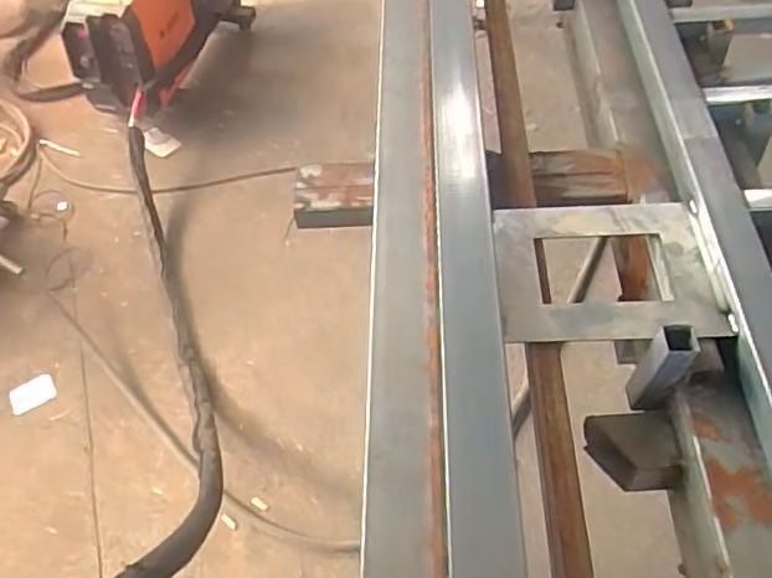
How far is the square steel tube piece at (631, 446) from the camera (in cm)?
47.5
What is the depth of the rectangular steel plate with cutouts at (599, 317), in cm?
48.8
